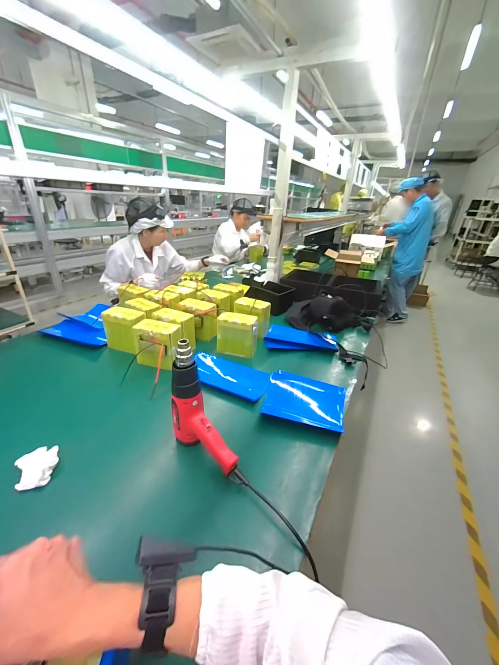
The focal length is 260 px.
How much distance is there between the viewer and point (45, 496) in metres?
0.556

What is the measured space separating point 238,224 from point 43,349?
6.021 feet

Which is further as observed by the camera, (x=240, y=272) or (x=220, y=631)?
(x=240, y=272)

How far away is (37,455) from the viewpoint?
564mm

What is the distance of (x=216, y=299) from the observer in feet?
3.724

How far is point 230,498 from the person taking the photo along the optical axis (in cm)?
54.7

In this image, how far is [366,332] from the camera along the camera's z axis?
3.978 feet

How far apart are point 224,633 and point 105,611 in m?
0.126

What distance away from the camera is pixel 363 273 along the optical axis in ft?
5.587

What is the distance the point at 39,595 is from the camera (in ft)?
0.853

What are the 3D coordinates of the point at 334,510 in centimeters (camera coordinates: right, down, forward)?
(51.1, 107.4, 158.6)

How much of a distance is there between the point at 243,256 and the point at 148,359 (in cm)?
175.6

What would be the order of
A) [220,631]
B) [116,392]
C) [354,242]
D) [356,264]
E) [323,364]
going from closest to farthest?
[220,631] → [116,392] → [323,364] → [356,264] → [354,242]

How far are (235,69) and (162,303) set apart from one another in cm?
111.7

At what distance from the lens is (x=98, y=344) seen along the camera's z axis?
104.5cm

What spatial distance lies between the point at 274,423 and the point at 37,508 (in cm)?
53.9

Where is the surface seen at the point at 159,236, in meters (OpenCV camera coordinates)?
(-0.566, -0.605, 1.654)

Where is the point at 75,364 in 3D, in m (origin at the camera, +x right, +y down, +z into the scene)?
(-0.597, 0.110, 0.904)

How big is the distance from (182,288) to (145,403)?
1.931ft

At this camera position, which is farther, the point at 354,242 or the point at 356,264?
the point at 354,242

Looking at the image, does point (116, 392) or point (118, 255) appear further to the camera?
point (118, 255)

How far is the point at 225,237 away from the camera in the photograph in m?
2.247

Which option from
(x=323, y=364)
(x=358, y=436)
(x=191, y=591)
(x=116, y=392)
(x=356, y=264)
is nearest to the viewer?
(x=191, y=591)
